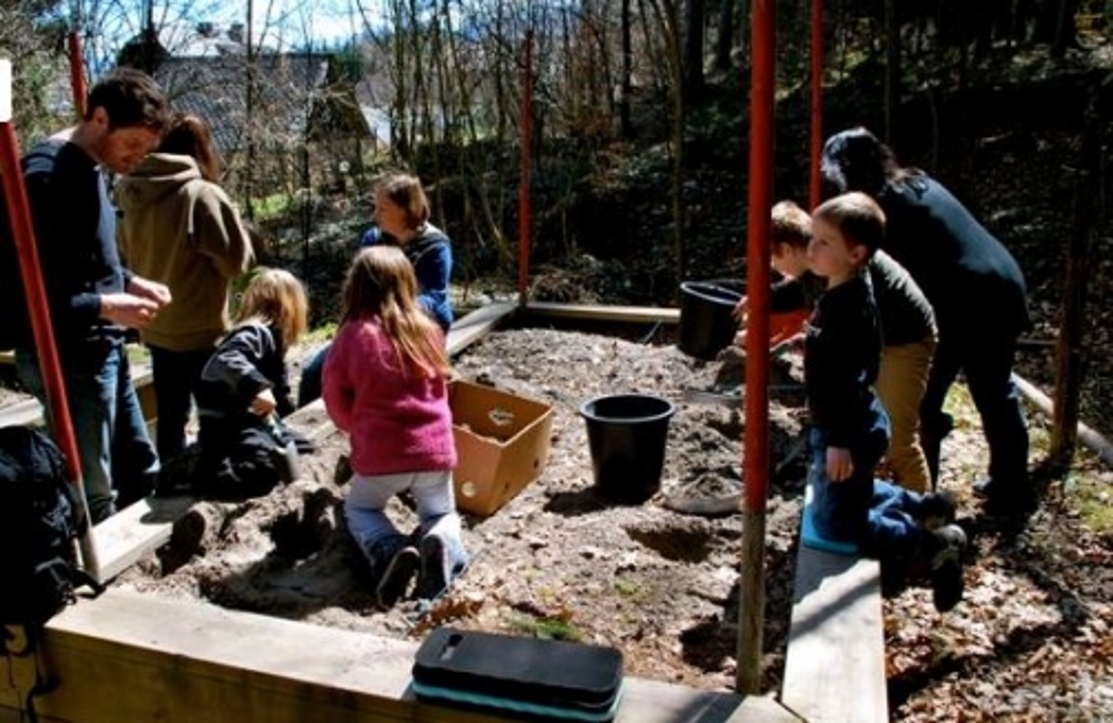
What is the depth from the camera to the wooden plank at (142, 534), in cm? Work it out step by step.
Opposite edges: (95, 559), (193, 498)
True size across the line of sight ≈ 37.7 cm
Size in the image = sqrt((193 - 95)^2 + (559 - 498)^2) = 115 px
Focal length ≈ 1020 px
Depth = focal length * true size / size in the image = 1020 * 37.7 / 115 = 334.4 cm
